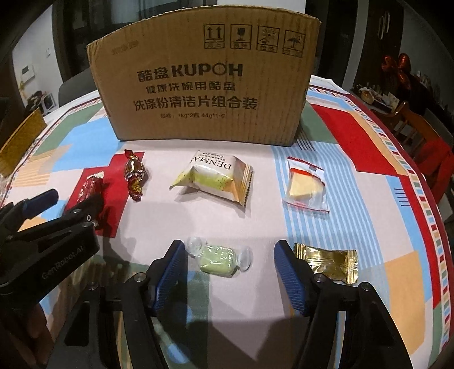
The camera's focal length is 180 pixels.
Operator: Of the pale green sweet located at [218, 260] or the twist-wrapped foil candy located at [134, 169], which would a left-moving sweep hit last?
Robot: the twist-wrapped foil candy
Operator: Swinging the camera left or right would put the twist-wrapped foil candy located at [134, 169] closer to the centre of view. Which is it?
Robot: left
Operator: Should the operator aim the camera further right or left to push the gold wrapper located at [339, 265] out of the frame sooner?
Robot: left
Operator: Is it accurate to tell a viewer of this photo that the pale green sweet sits on the left side of the gold wrapper?
Robot: yes
Operator: If y grows downward from the top of the photo, does the twist-wrapped foil candy located at [134, 169] have a smaller y than the pale green sweet?
Robot: yes
